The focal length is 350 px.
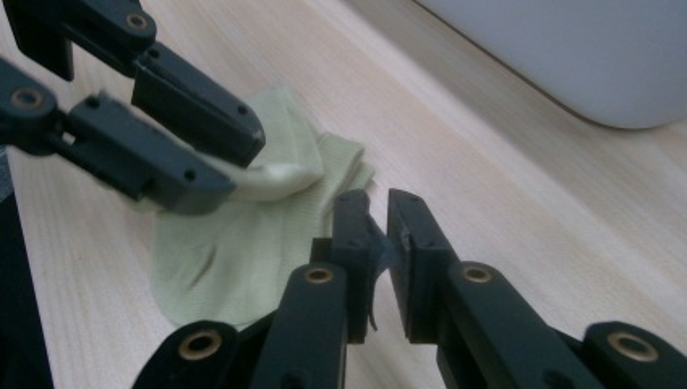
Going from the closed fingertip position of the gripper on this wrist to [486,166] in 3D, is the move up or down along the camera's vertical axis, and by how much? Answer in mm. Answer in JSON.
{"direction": "up", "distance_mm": 19}

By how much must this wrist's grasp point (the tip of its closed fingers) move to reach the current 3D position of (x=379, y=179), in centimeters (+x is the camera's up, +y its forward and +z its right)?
(1.3, 4.4, 0.8)

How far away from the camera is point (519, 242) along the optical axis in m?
0.136

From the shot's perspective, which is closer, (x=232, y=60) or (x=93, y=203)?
(x=93, y=203)

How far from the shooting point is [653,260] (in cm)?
12.7

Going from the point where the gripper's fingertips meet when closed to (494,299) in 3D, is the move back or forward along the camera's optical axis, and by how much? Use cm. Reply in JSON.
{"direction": "back", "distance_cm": 5.4}

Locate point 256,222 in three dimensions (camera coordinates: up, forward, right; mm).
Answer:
(-12, 152, -37)

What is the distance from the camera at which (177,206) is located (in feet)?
0.340

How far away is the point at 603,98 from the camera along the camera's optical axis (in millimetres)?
136

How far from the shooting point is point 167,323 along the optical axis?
13.8 centimetres

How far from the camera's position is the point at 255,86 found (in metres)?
0.192

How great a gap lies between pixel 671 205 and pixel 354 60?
0.154 meters

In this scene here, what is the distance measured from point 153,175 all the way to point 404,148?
0.344ft

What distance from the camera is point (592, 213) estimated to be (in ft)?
0.451

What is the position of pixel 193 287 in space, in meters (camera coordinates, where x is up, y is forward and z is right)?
(-0.038, 0.142, -0.060)

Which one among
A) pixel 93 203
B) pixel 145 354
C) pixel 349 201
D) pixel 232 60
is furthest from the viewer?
pixel 232 60

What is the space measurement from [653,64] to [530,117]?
5.0cm

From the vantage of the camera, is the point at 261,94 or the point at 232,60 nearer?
the point at 261,94

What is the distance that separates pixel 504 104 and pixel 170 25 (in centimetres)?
20.9

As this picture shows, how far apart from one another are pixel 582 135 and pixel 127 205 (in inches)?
8.21

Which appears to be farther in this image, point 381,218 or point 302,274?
point 381,218

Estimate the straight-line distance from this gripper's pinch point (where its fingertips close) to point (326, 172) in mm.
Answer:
46

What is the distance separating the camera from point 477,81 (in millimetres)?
175

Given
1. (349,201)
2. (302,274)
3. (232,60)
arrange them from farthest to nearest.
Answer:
(232,60)
(349,201)
(302,274)

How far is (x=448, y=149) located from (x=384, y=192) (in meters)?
0.035

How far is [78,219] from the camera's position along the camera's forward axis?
16.6 cm

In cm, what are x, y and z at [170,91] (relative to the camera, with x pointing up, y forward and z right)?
(3.1, 10.7, -5.2)
